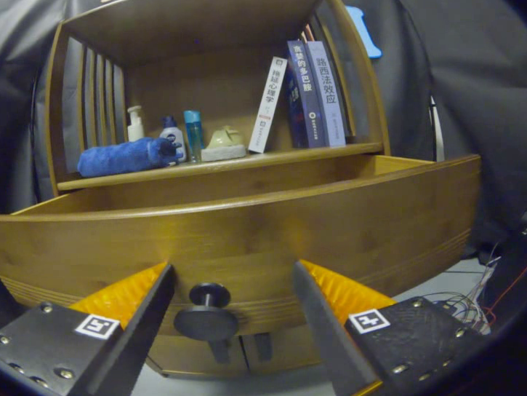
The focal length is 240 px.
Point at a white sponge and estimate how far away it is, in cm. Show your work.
Location: (222, 152)
Edge pixels: (202, 155), (246, 151)
Apparent span = √((246 - 202)² + (155 - 151)²) = 44 px
Actual span ≈ 7.5 cm
Distance from the camera = focal length · actual span / apparent span = 240 · 7.5 / 44 = 40.9 cm
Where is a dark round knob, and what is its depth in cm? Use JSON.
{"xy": [206, 323], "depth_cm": 11.1}
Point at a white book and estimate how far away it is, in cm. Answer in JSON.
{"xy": [277, 70], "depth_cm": 47.7}
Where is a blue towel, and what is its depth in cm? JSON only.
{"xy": [145, 153], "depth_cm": 38.6}
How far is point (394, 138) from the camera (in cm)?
71.1
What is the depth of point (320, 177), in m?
0.398
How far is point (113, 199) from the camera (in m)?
0.399
